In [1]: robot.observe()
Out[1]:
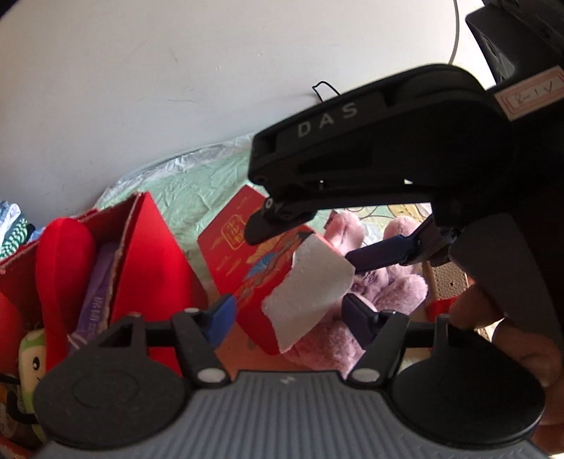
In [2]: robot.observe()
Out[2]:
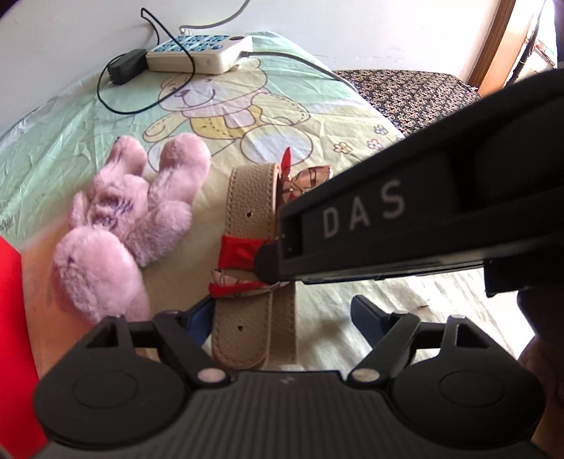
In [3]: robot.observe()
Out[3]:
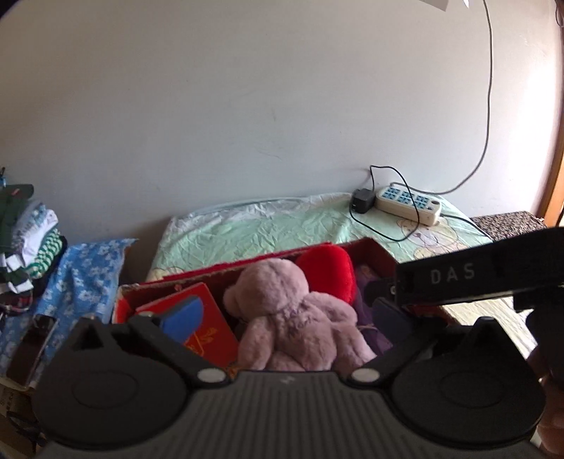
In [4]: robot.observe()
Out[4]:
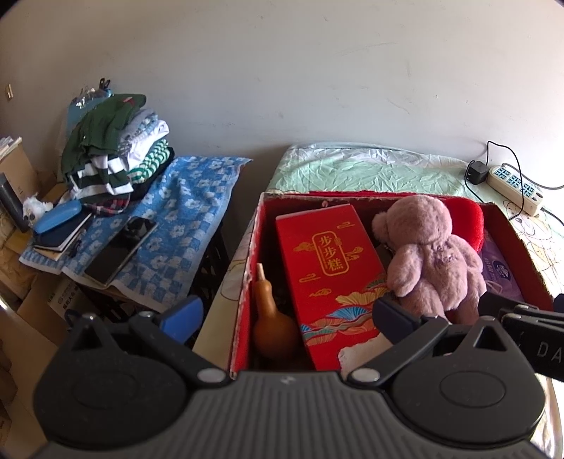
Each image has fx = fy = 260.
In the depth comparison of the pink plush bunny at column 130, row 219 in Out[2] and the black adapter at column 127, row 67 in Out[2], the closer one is the pink plush bunny.
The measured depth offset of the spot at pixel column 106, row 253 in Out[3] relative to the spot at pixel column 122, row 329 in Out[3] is 40.2 cm.
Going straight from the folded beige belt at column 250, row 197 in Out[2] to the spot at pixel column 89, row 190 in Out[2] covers 12.4 cm.
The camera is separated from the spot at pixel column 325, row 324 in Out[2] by 15.1 cm.
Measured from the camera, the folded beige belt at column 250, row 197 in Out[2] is 13.9 cm away.
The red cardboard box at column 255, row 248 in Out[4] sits 21.6 cm from the camera.
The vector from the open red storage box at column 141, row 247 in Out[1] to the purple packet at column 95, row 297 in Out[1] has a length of 5.2 cm.
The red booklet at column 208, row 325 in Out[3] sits 20.5 cm from the camera.
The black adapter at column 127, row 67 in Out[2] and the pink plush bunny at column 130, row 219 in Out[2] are 32.6 cm apart.
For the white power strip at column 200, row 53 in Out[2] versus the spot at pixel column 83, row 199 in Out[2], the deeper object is the white power strip at column 200, row 53 in Out[2].
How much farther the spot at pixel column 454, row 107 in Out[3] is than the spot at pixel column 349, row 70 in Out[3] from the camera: 8.5 cm.
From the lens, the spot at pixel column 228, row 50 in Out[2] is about 27.7 cm away.
